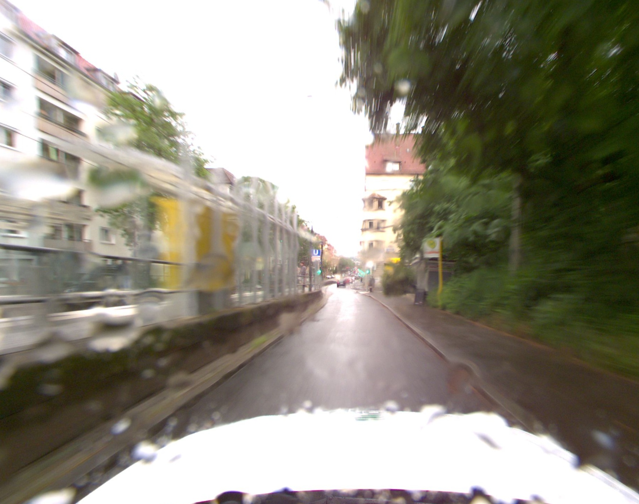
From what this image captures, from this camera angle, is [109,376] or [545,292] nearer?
[109,376]

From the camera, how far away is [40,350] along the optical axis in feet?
9.83

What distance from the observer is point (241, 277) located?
8161 millimetres

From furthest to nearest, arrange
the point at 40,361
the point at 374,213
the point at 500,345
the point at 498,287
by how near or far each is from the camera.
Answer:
the point at 374,213 > the point at 498,287 > the point at 500,345 > the point at 40,361

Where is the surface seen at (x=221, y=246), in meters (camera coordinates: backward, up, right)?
(-7.02, 0.10, -1.90)

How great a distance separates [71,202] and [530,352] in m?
34.7

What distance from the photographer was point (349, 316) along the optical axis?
1466 cm

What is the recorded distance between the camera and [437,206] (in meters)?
15.3

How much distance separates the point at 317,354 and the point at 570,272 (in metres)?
5.31

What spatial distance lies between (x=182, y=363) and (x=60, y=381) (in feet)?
7.35

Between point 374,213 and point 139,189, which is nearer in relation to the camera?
point 139,189

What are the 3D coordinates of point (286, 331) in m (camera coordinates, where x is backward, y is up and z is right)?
(-10.03, -2.31, -0.92)

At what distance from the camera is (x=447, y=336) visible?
8.09 m

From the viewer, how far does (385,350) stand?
7150 millimetres

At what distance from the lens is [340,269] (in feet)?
176

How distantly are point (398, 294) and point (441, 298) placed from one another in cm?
1643

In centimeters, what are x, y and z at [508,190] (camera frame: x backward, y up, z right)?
(-892, 164, 511)

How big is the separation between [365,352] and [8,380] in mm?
5569

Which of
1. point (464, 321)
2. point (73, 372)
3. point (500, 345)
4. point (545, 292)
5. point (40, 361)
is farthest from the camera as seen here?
point (464, 321)

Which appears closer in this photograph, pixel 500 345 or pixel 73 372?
pixel 73 372

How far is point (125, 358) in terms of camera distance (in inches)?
151

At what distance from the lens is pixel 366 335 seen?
921 centimetres

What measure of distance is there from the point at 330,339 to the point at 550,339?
5026 millimetres
